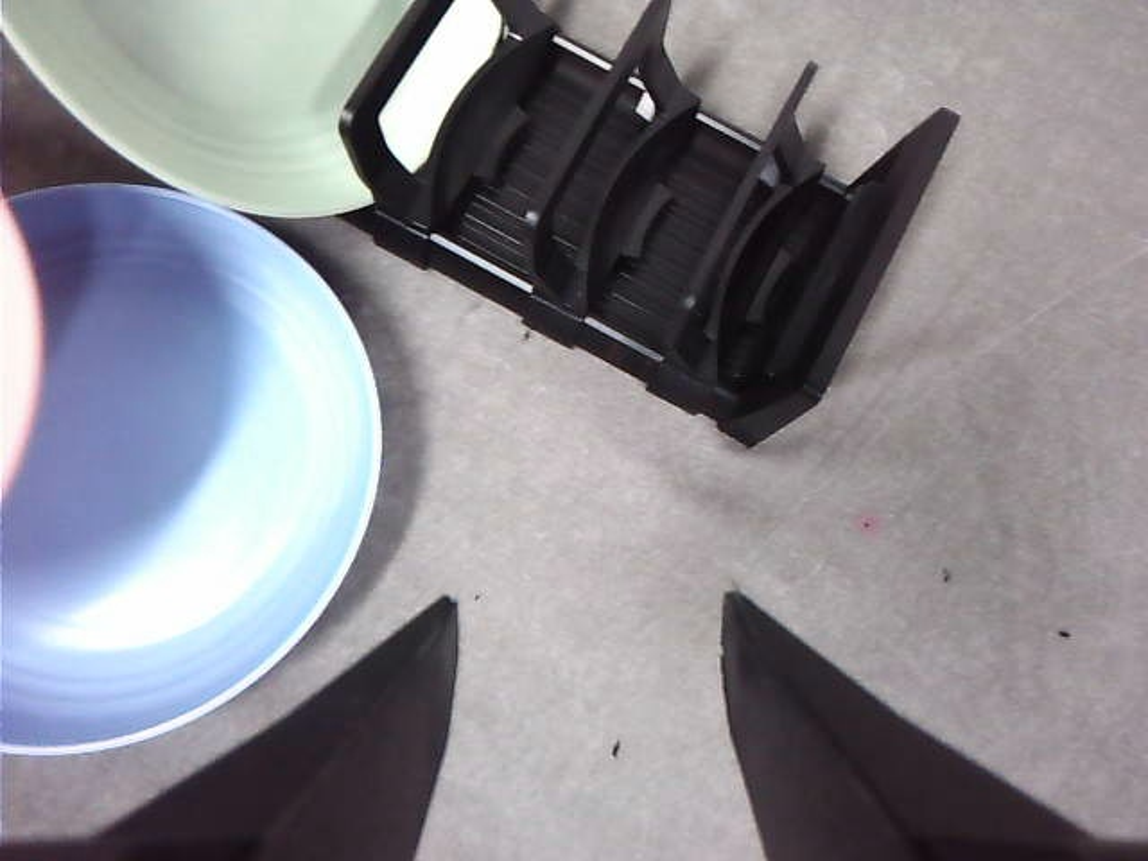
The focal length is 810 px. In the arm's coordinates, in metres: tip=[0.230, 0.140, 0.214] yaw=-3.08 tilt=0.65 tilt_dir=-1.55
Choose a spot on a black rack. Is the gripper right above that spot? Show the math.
Black rack: at (684, 250)
Going straight down, the gripper lands at: (569, 644)
Error right in the image ≈ 0.045 m
Error up in the image ≈ 0.161 m
Image right, in the arm's axes = (cos(yaw), sin(yaw)) = (cos(-3.08), sin(-3.08)) = (-0.998, -0.062)
Image up, in the arm's axes = (-sin(yaw), cos(yaw)) = (0.062, -0.998)
Move = error right × image right + error up × image up = 0.045 × (-0.998, -0.062) + 0.161 × (0.062, -0.998) = (-0.035, -0.163) m
Target = tip + move = (0.230, 0.140) + (-0.035, -0.163) = (0.195, -0.023) m
Distance to move = √((-0.035)² + (-0.163)²) = 0.167 m
Lined up (within 0.02 m)? 0.167 ≥ 0.02, so no
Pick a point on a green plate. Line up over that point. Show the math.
Green plate: at (221, 94)
Going straight down, the gripper lands at: (569, 644)
Error right in the image ≈ -0.125 m
Error up in the image ≈ 0.181 m
Image right, in the arm's axes = (cos(yaw), sin(yaw)) = (cos(-3.08), sin(-3.08)) = (-0.998, -0.062)
Image up, in the arm's axes = (-sin(yaw), cos(yaw)) = (0.062, -0.998)
Move = error right × image right + error up × image up = -0.125 × (-0.998, -0.062) + 0.181 × (0.062, -0.998) = (0.136, -0.173) m
Target = tip + move = (0.230, 0.140) + (0.136, -0.173) = (0.366, -0.033) m
Distance to move = √(0.136² + (-0.173)²) = 0.220 m
Already lined up (within 0.02 m)? 0.220 ≥ 0.02, so no
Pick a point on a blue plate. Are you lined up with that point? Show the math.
Blue plate: at (189, 501)
Going straight down, the gripper lands at: (569, 644)
Error right in the image ≈ -0.143 m
Error up in the image ≈ 0.050 m
Image right, in the arm's axes = (cos(yaw), sin(yaw)) = (cos(-3.08), sin(-3.08)) = (-0.998, -0.062)
Image up, in the arm's axes = (-sin(yaw), cos(yaw)) = (0.062, -0.998)
Move = error right × image right + error up × image up = -0.143 × (-0.998, -0.062) + 0.050 × (0.062, -0.998) = (0.146, -0.041) m
Target = tip + move = (0.230, 0.140) + (0.146, -0.041) = (0.376, 0.099) m
Distance to move = √(0.146² + (-0.041)²) = 0.152 m
Lined up (within 0.02 m)? 0.152 ≥ 0.02, so no
